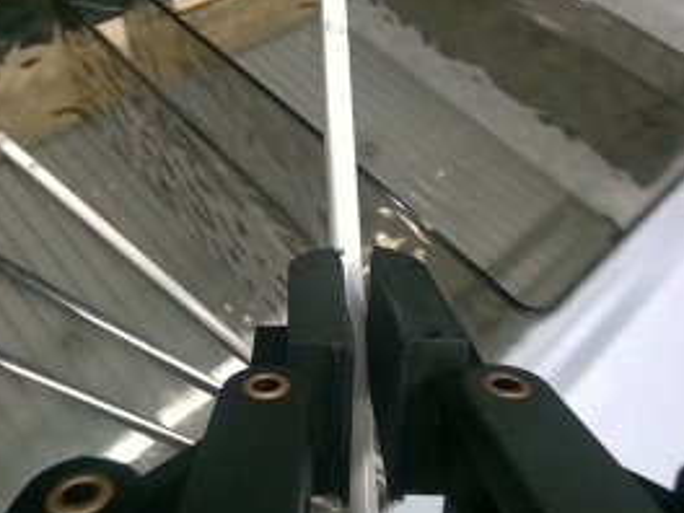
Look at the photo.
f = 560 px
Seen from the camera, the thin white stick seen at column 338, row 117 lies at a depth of 12.9 cm.
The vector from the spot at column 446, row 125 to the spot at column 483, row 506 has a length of 30.2 cm.
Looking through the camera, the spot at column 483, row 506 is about 6.7 cm away.
